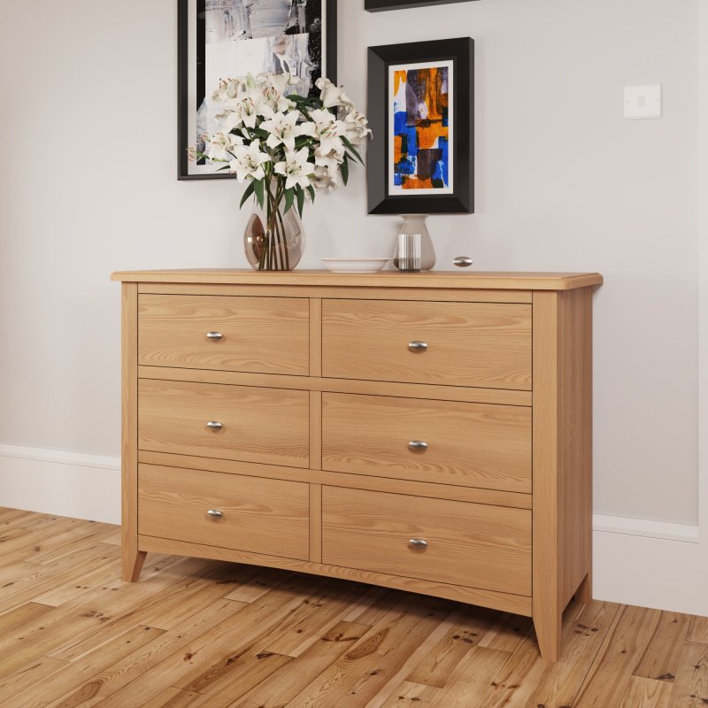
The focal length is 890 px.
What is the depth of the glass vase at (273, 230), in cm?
262.9
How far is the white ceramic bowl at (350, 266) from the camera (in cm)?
251.6
